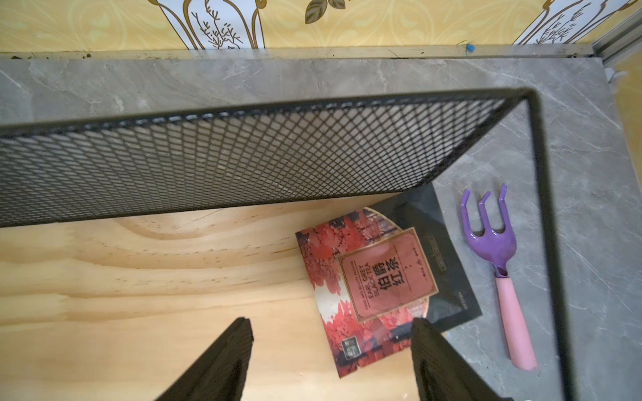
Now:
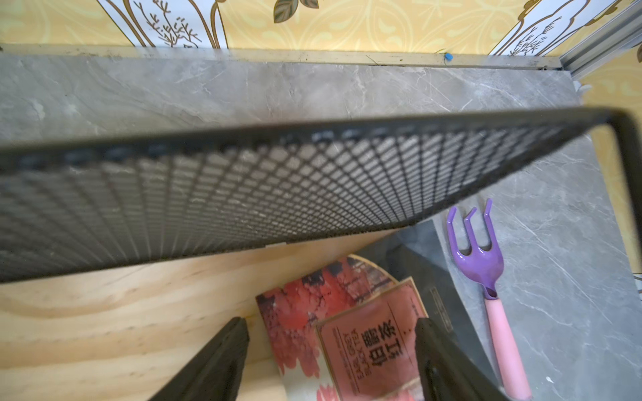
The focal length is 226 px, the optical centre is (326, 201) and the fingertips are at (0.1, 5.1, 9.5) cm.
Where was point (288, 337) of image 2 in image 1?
[318, 264]
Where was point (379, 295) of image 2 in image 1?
[387, 239]
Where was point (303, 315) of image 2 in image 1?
[329, 249]
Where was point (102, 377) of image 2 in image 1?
[195, 280]
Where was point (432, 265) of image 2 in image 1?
[432, 220]
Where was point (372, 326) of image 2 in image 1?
[381, 261]
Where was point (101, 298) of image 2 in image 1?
[192, 229]
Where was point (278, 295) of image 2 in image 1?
[311, 233]
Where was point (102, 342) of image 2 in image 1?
[194, 258]
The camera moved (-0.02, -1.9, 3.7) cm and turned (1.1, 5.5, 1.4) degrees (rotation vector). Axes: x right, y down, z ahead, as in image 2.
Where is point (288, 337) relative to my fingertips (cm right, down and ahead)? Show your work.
Same point in image 1: (318, 264)
Lens distortion: small
Without the rotation = (318, 264) rotated by (-1.1, -5.5, -1.4) degrees = (298, 270)
Disparity in y = 270 - 337 = -67 px
Pixels from centre = 270 - 201 = 69 px
Depth = (focal length × move down - pixels from centre × move ahead) / disparity = (226 × (-1.9) - 69 × 3.7) / (-67) = (-429.4 - 255.3) / (-67) = -684.7 / (-67) = 10.2 cm
Right of the camera ≈ -1.8 cm
Down from the camera ≈ 5.7 cm
From the fingertips = (right, down, depth) - fingertips = (-1.8, 5.7, 10.2) - (0.1, 5.1, 9.5) = (-1.9, 0.6, 0.7) cm
Between the fingers? yes
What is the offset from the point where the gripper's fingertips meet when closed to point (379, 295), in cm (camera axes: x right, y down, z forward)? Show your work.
Same point in image 1: (387, 239)
Lens distortion: small
Without the rotation = (387, 239) rotated by (-1.1, -5.5, -1.4) degrees = (365, 241)
Disparity in y = 241 - 295 = -54 px
Pixels from centre = 241 - 201 = 40 px
Depth = (focal length × move down - pixels from centre × move ahead) / disparity = (226 × (-1.9) - 40 × 3.7) / (-54) = (-429.4 - 148) / (-54) = -577.4 / (-54) = 10.7 cm
Right of the camera ≈ 2.5 cm
Down from the camera ≈ 4.2 cm
From the fingertips = (right, down, depth) - fingertips = (2.5, 4.2, 10.7) - (0.1, 5.1, 9.5) = (2.4, -0.9, 1.2) cm
Between the fingers? maybe
